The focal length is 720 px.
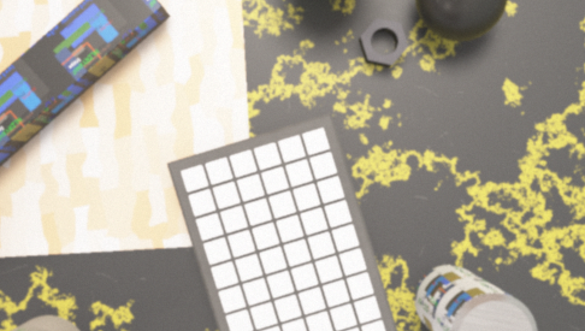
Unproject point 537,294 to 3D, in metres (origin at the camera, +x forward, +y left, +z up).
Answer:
(0.560, -0.192, -0.101)

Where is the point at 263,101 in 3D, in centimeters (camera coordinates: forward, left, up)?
(56.0, 2.3, 4.9)

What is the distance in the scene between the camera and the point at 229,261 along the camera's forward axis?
545 mm

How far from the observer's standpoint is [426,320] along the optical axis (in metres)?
0.509

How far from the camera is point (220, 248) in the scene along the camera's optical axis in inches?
21.34

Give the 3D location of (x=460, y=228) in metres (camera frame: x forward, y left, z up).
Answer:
(0.560, -0.131, -0.049)

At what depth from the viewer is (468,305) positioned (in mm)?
428

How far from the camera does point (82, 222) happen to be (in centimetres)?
55.9

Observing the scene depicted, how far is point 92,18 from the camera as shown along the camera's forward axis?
524mm

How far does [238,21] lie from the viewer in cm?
56.0

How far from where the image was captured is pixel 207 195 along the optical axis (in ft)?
1.779

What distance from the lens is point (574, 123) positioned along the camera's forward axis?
560mm
